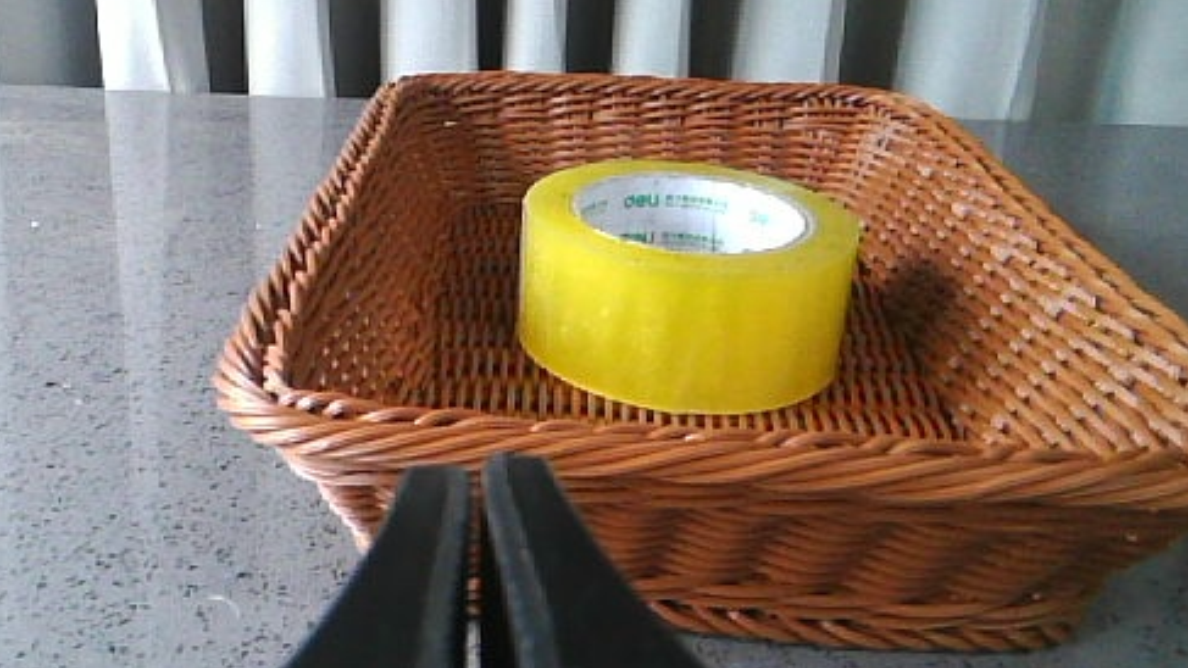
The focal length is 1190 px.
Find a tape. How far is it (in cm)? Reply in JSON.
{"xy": [686, 286], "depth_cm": 35.9}
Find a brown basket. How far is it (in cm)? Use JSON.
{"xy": [969, 530], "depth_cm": 25.7}
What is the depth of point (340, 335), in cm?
34.4
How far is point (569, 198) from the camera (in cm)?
41.2
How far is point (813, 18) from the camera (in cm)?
75.1
